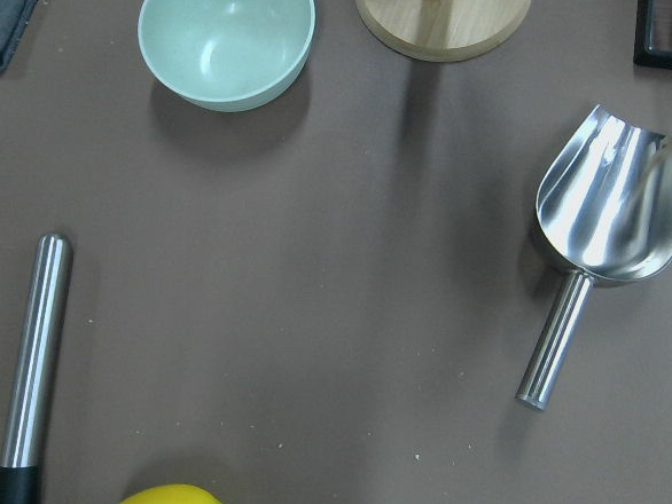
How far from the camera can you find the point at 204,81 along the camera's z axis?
43.4 centimetres

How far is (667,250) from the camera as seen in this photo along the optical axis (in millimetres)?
353

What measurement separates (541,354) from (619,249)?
0.104 metres

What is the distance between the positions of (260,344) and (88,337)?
134 millimetres

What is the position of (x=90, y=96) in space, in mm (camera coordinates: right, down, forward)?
(-211, -133, 453)

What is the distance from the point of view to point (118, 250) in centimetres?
42.0

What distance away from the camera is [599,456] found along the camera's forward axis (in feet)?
1.196

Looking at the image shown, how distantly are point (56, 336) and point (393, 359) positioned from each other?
0.835 feet

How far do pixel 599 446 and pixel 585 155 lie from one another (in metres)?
0.205

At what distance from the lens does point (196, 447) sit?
0.384m

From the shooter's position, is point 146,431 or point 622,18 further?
point 622,18

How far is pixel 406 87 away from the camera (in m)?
0.435

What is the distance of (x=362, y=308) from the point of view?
1.304ft

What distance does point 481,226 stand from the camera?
406 millimetres

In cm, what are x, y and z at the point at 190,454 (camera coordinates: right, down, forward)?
(-10.5, 14.6, 38.3)

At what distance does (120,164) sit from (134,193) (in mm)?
29

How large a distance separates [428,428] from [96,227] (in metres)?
0.300

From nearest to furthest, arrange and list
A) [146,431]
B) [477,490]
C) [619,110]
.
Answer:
[477,490] → [146,431] → [619,110]

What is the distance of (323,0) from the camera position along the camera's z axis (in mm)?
458

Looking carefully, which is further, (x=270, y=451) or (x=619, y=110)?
(x=619, y=110)

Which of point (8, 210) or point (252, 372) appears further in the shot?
point (8, 210)

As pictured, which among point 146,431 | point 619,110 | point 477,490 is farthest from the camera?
point 619,110

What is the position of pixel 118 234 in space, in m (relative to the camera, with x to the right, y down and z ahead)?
(-0.174, -0.014, 0.423)
